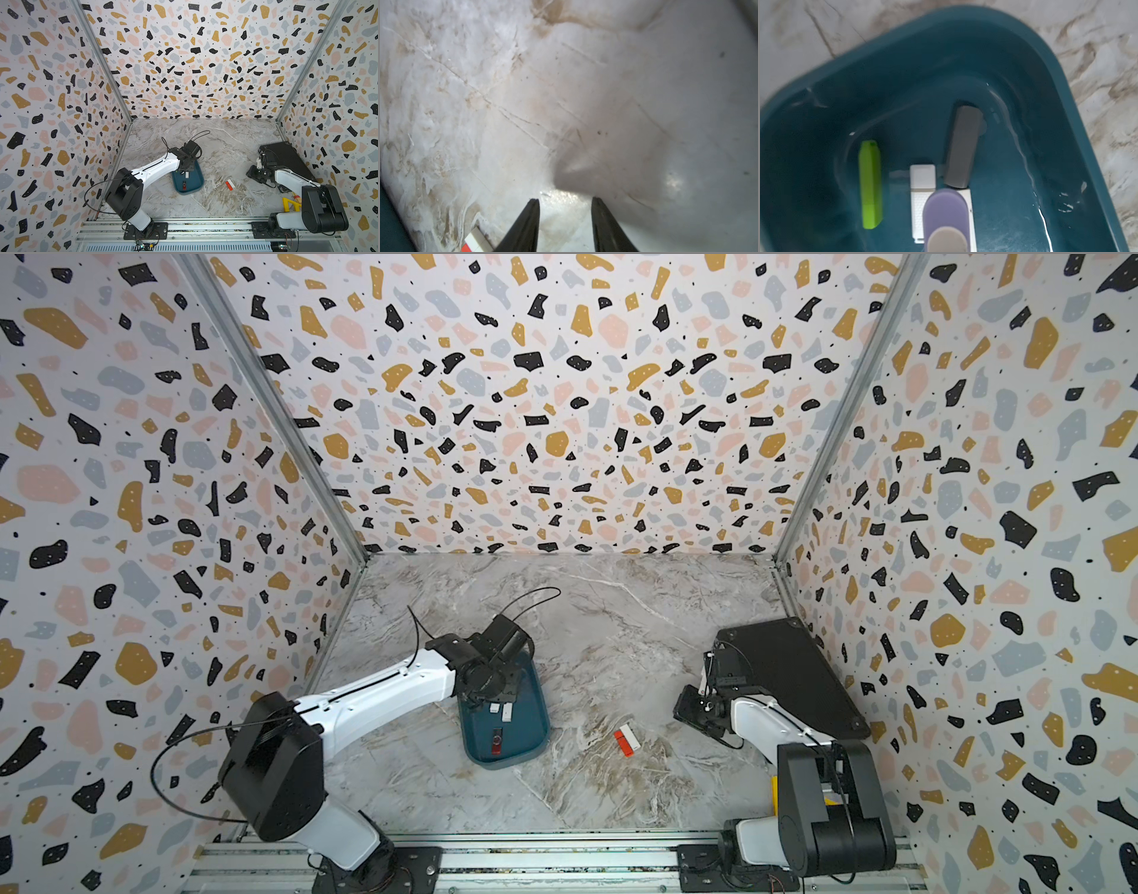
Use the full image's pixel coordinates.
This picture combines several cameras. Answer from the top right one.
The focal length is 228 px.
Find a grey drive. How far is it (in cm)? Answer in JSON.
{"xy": [963, 146], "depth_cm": 16.3}
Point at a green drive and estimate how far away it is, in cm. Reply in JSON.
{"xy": [870, 189], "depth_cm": 15.9}
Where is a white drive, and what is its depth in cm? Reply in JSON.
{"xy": [923, 176], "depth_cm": 16.5}
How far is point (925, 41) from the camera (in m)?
0.113
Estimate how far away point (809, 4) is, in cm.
16.7
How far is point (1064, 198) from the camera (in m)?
0.141
